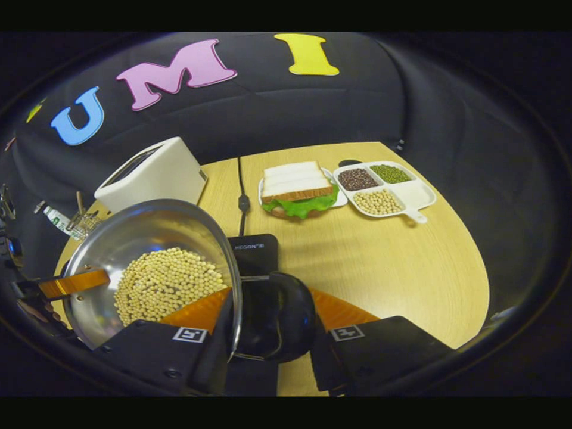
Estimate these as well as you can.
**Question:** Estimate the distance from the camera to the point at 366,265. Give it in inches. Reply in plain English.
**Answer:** The depth is 7.5 inches.

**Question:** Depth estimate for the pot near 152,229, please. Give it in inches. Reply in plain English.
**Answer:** Its depth is about 7.1 inches.

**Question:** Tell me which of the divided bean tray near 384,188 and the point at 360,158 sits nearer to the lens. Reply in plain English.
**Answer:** The divided bean tray near 384,188 is nearer the lens.

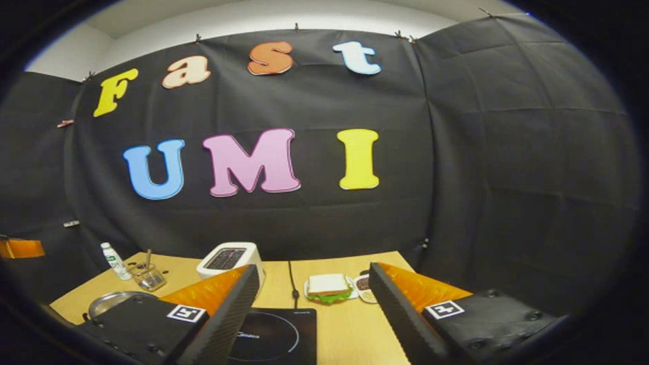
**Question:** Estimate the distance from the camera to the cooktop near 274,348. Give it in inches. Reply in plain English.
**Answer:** The depth is 10.4 inches.

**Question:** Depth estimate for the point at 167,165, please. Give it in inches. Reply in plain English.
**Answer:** Its depth is about 30.1 inches.

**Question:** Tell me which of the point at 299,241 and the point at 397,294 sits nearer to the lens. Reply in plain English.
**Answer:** The point at 397,294 is nearer the lens.

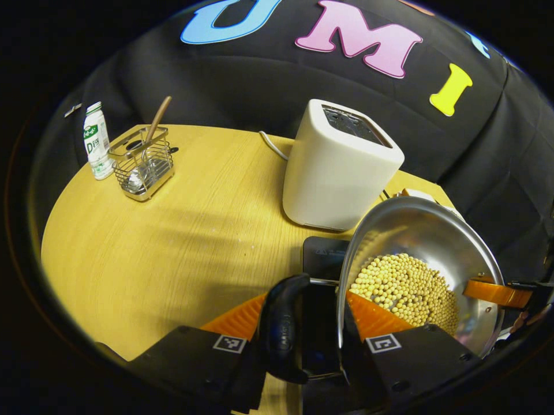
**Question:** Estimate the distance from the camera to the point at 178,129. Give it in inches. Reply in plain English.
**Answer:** The depth is 18.2 inches.

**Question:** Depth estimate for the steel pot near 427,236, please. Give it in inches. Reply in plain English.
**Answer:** Its depth is about 7.5 inches.

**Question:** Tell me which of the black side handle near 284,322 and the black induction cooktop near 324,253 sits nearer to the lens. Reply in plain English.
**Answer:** The black side handle is nearer the lens.

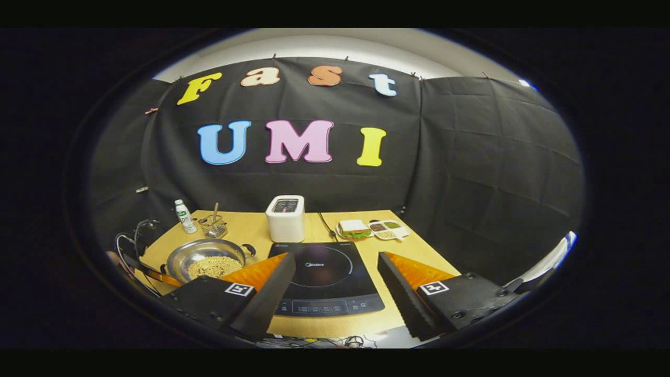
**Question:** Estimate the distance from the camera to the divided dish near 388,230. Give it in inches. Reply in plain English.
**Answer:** The depth is 25.8 inches.

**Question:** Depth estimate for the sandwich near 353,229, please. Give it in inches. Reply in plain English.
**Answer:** Its depth is about 23.4 inches.

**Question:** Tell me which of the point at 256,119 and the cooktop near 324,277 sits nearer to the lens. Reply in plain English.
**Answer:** The cooktop near 324,277 is nearer the lens.

